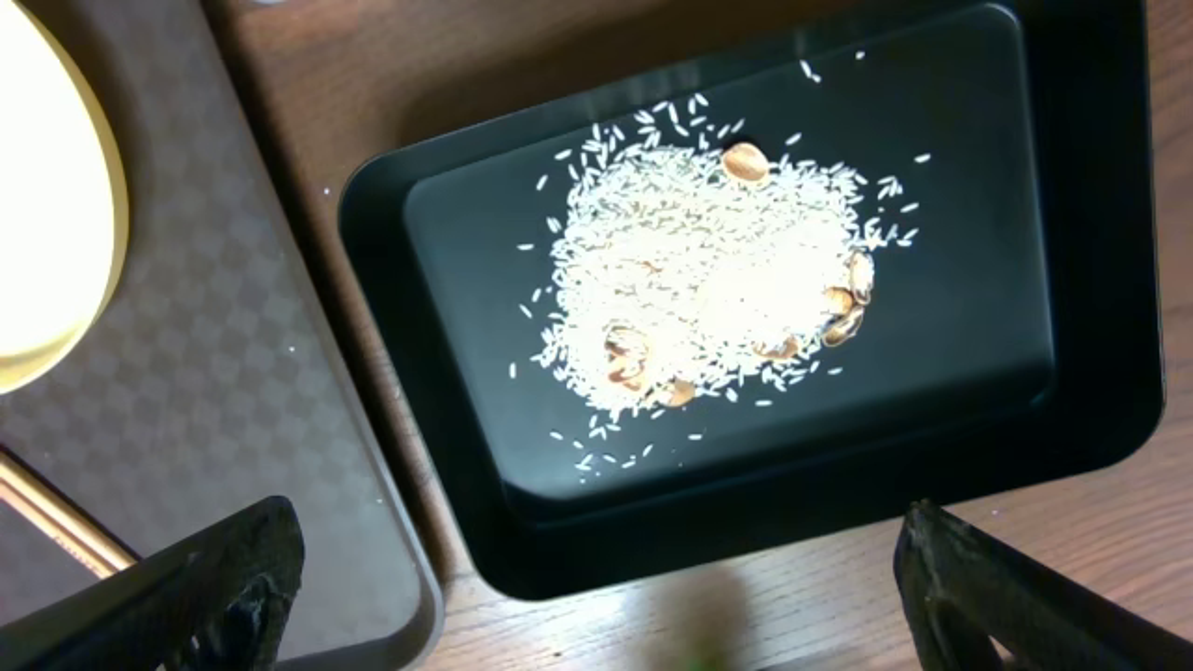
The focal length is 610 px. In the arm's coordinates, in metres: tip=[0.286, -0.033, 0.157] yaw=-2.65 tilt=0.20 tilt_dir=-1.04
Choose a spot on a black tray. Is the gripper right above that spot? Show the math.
Black tray: pixel (996, 394)
Going straight down, the gripper lands at: (596, 325)
Gap right in the picture ≈ 0.174 m
Gap up in the picture ≈ -0.029 m
Picture right, in the arm's axes = (cos(yaw), sin(yaw)) = (cos(-2.65), sin(-2.65)) = (-0.882, -0.472)
Picture up, in the arm's axes = (-sin(yaw), cos(yaw)) = (0.472, -0.882)
Move = gap right * picture right + gap up * picture up = 0.174 * (-0.882, -0.472) + (-0.029) * (0.472, -0.882) = (-0.167, -0.057) m
New position = tip + move = (0.286, -0.033) + (-0.167, -0.057) = (0.119, -0.090) m
Distance to move = sqrt((-0.167)^2 + (-0.057)^2) = 0.176 m
Lined up (within 0.02 m)? 0.176 >= 0.02, so no
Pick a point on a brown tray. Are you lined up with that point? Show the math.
Brown tray: pixel (192, 418)
Going straight down, the gripper lands at: (596, 325)
Gap right in the picture ≈ -0.183 m
Gap up in the picture ≈ -0.045 m
Picture right, in the arm's axes = (cos(yaw), sin(yaw)) = (cos(-2.65), sin(-2.65)) = (-0.882, -0.472)
Picture up, in the arm's axes = (-sin(yaw), cos(yaw)) = (0.472, -0.882)
Move = gap right * picture right + gap up * picture up = -0.183 * (-0.882, -0.472) + (-0.045) * (0.472, -0.882) = (0.140, 0.126) m
New position = tip + move = (0.286, -0.033) + (0.140, 0.126) = (0.426, 0.093) m
Distance to move = sqrt(0.140^2 + 0.126^2) = 0.188 m
Lined up (within 0.02 m)? 0.188 >= 0.02, so no
